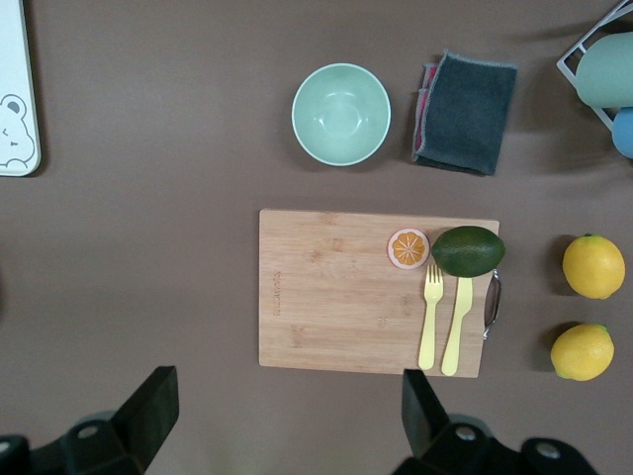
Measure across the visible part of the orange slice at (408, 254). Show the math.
Actual span ≈ 5.7 cm
Edge pixels: (408, 229), (408, 269)
Span in the image = 269 - 229 = 40 px
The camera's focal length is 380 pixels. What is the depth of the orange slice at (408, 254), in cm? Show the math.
Depth = focal length · actual span / span in the image = 380 · 5.7 / 40 = 54.1 cm
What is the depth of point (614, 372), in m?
0.563
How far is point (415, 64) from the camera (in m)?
0.496
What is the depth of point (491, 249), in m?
0.466
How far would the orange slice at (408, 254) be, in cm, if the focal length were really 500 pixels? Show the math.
Depth = focal length · actual span / span in the image = 500 · 5.7 / 40 = 71.2 cm
